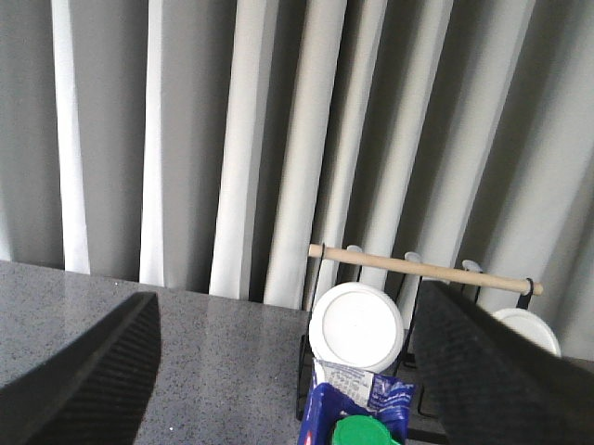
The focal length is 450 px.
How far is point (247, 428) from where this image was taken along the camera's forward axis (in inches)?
18.56

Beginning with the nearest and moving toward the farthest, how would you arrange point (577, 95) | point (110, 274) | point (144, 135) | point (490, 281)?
point (490, 281)
point (577, 95)
point (144, 135)
point (110, 274)

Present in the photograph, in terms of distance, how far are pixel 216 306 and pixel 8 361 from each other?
0.253 m

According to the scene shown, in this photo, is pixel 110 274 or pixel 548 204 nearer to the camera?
pixel 548 204

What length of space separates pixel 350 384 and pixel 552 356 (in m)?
0.215

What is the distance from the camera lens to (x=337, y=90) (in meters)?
0.554

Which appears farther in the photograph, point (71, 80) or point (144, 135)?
point (144, 135)

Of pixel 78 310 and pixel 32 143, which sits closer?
pixel 78 310

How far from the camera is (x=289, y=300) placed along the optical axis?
2.217 feet

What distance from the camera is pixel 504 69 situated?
20.29 inches

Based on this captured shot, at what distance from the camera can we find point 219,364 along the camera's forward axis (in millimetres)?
551

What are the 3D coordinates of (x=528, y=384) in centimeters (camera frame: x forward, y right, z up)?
(6.9, 3.5, -2.7)

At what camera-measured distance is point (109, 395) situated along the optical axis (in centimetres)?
8.1

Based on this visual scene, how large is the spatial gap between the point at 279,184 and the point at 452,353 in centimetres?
53.8

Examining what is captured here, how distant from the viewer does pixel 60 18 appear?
55.3 centimetres

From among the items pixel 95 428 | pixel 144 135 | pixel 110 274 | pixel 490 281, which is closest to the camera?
pixel 95 428

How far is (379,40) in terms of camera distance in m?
0.522

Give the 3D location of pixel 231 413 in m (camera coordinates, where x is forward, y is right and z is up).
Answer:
(0.486, -0.070, -0.224)

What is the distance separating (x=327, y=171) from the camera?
1.935 ft

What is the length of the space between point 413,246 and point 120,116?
439mm

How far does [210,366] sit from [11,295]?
0.298 meters

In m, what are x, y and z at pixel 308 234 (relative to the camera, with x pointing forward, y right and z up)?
(0.627, 0.015, -0.044)

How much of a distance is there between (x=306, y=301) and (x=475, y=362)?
1.991ft
